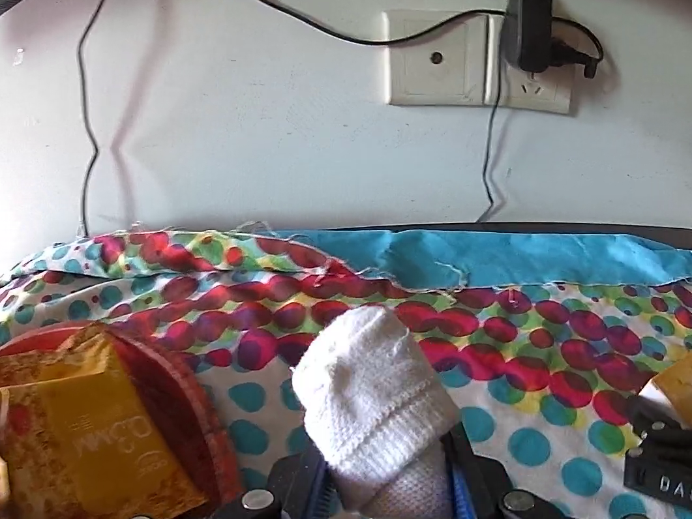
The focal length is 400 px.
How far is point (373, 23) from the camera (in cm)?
25.8
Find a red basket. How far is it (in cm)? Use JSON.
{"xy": [184, 388], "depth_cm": 19.2}
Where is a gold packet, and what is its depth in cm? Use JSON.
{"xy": [99, 441], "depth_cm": 16.3}
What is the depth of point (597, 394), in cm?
22.5
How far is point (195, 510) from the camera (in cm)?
17.4
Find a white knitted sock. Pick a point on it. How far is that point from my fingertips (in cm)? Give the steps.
Where the fingertips would meet: pixel (385, 421), depth ≈ 13.1 cm
White knitted sock: pixel (373, 400), depth ≈ 9.4 cm
Forward = object depth - fingertip depth = 9.4 - 13.1 = -3.7 cm
Right of the fingertips ≈ -0.3 cm
Down from the fingertips ≈ -1.5 cm
Distance = √(forward² + right² + down²) = √((-3.7)² + (-0.3)² + (-1.5)²) = 4.0 cm
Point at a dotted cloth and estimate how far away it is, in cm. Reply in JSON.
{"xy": [523, 441], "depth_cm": 20.5}
